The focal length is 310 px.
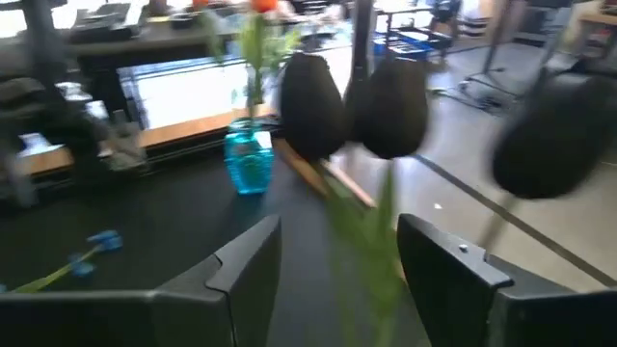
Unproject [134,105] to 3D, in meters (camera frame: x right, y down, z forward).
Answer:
(-0.494, -0.187, 0.854)

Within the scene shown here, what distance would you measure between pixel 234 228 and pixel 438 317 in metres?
0.442

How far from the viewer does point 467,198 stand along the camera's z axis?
189.4cm

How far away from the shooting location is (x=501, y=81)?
3147 millimetres

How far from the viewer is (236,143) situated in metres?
0.508

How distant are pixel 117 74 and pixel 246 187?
0.533 m

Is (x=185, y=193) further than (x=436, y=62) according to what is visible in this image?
No

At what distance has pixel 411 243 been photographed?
9.3cm

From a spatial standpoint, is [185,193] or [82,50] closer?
[185,193]

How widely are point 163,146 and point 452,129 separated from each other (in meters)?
2.446

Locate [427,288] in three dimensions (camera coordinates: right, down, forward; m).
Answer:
(0.030, 0.031, 0.084)

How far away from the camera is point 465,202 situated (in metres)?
1.861

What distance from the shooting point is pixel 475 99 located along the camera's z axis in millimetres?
3023

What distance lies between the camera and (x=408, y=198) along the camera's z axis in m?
1.886

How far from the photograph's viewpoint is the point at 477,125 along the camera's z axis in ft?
8.652

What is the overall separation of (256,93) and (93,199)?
34.5 cm

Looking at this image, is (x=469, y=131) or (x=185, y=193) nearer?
(x=185, y=193)

